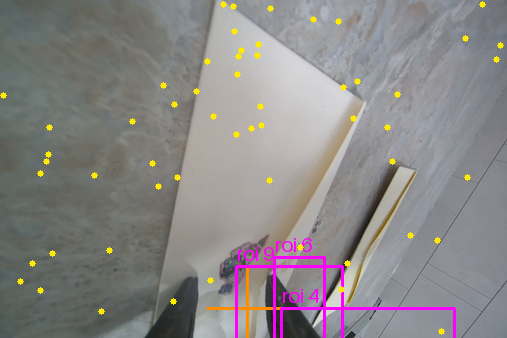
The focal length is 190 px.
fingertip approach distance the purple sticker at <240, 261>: 0.7 inches.
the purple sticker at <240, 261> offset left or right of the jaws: 0.2 inches right.
